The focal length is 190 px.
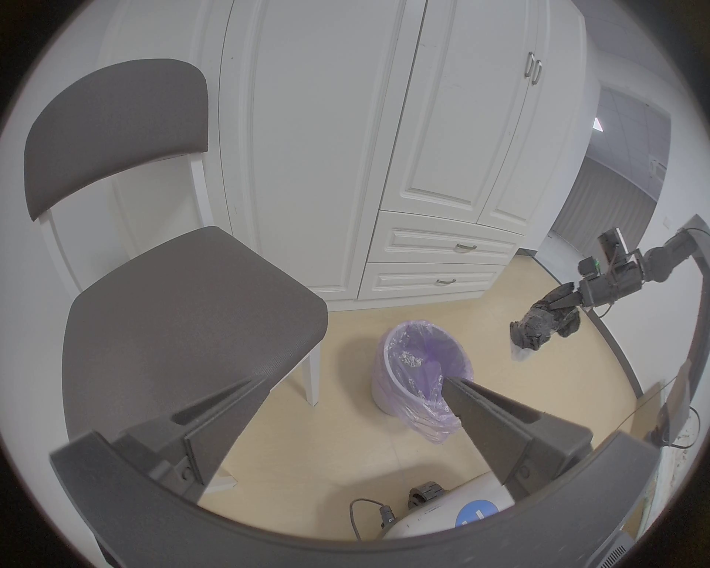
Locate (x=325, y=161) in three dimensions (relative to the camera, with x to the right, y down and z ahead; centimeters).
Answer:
(-6.7, -28.5, 39.3)

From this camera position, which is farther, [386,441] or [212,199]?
[386,441]

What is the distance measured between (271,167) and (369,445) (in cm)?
76.2

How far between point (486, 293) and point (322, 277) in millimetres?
1055

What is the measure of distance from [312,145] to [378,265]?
1.374ft

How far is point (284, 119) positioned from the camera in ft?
1.007

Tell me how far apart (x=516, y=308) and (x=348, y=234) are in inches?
48.05

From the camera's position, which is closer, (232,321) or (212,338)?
(212,338)

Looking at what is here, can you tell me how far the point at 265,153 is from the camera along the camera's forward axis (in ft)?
1.137

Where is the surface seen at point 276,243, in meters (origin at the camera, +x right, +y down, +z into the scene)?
(-0.221, -0.116, 0.510)

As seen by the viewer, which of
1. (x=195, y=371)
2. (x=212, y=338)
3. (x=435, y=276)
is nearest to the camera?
(x=195, y=371)

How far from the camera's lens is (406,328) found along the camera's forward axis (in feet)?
1.601

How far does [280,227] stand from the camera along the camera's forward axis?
481mm

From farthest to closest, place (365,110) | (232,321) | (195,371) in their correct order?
1. (365,110)
2. (232,321)
3. (195,371)

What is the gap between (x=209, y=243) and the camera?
0.297 metres

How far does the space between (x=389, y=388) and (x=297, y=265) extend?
430 millimetres

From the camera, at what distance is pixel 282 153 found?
1.173 feet

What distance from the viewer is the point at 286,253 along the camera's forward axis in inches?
21.33

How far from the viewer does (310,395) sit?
17.29 inches

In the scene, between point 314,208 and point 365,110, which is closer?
point 365,110

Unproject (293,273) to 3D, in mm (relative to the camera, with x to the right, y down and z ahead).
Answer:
(-198, -35, 602)

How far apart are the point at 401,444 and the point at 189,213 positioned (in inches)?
33.87

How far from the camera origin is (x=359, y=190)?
46.2 centimetres
